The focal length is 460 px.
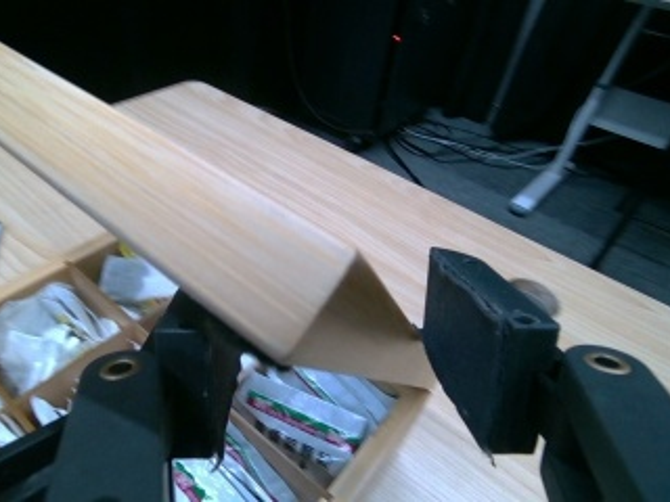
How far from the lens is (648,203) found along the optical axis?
1982mm

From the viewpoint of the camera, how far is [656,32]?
1.786 m

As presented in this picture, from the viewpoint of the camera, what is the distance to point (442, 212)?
51.0 cm

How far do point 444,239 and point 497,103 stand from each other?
6.714 feet

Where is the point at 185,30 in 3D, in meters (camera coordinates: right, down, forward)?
(-0.441, -0.651, 1.302)

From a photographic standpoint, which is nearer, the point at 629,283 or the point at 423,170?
the point at 629,283

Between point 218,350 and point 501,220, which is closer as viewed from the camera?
point 218,350

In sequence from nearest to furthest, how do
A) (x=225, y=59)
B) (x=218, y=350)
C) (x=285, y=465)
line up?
(x=218, y=350) → (x=285, y=465) → (x=225, y=59)

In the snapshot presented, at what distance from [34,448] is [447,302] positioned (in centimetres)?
7.2

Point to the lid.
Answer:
(168, 210)

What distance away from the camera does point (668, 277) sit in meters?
1.636

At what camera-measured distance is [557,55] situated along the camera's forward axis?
2040mm

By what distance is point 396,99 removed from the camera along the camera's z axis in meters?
1.912

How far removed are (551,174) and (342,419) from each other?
194.9cm

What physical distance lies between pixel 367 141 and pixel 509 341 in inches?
76.95

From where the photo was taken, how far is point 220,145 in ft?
1.806

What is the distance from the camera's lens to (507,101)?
7.123 ft

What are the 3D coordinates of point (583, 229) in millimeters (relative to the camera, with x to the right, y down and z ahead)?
(924, -82, 1782)
